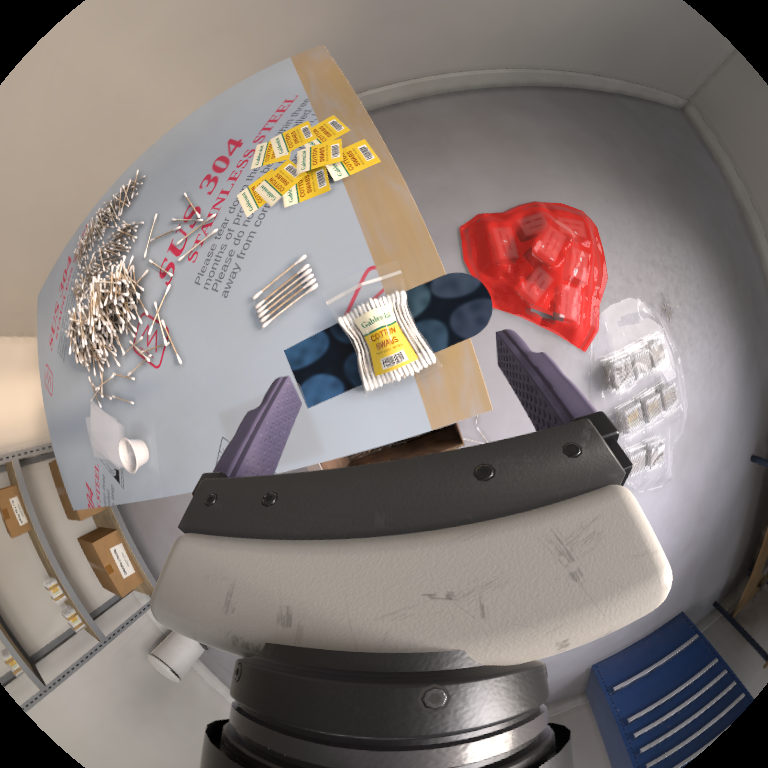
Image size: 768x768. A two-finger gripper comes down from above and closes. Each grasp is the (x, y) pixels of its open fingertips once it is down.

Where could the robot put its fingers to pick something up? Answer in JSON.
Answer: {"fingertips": [[360, 300], [412, 382]]}

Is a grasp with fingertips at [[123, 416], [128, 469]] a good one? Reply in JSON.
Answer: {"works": false, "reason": "slips"}

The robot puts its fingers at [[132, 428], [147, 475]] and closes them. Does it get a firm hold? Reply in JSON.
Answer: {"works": true}

